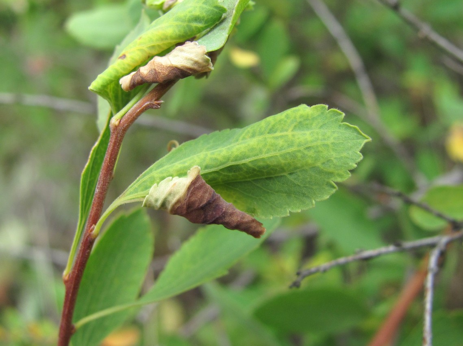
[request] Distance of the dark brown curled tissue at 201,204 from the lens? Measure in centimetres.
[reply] 6.1
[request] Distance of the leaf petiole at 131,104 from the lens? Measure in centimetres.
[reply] 6.7
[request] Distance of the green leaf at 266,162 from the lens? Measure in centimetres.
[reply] 6.4
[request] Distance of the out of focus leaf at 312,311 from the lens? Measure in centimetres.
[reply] 10.4
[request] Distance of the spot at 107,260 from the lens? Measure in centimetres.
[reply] 8.2
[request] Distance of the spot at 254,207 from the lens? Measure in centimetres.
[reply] 6.6
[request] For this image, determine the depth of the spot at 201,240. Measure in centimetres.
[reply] 8.4
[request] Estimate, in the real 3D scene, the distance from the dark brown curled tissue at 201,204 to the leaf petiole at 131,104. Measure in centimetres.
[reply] 1.5
